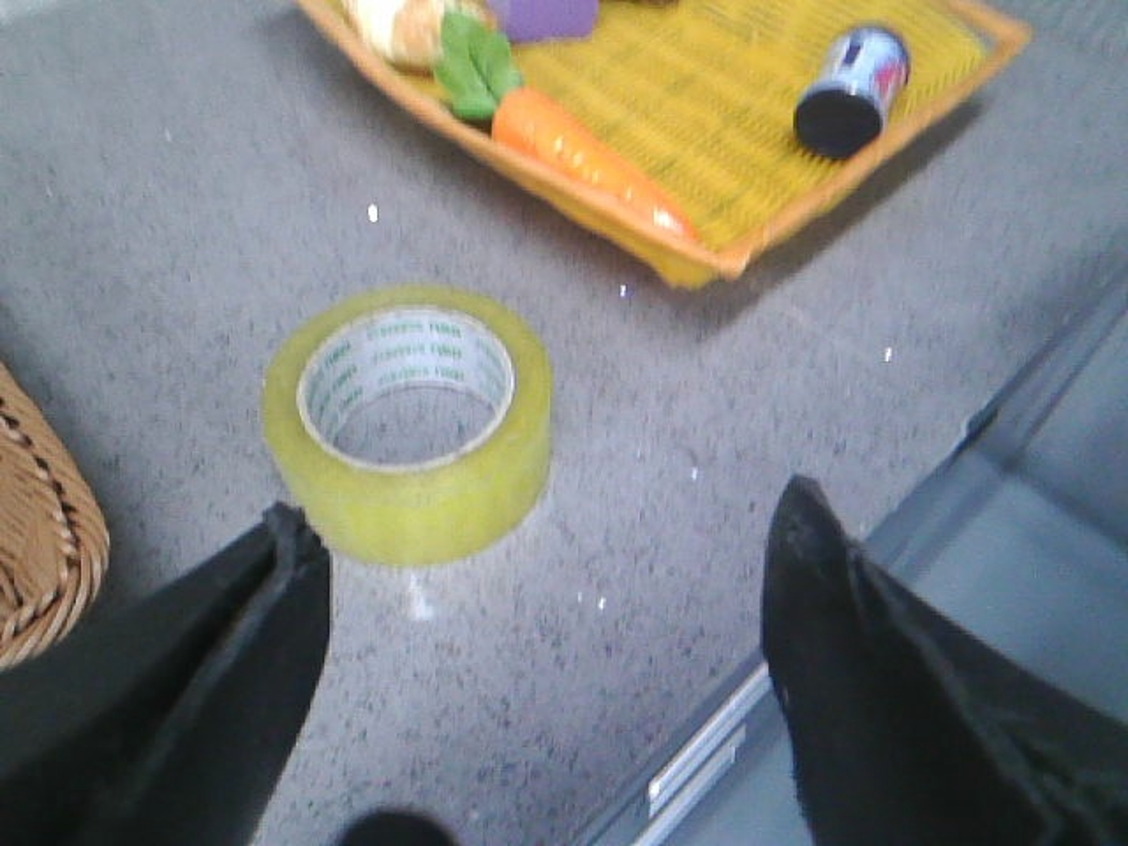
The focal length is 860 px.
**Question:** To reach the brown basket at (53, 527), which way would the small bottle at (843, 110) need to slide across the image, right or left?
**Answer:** left

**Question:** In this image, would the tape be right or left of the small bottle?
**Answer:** left

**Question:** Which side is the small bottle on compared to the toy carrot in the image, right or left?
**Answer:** right

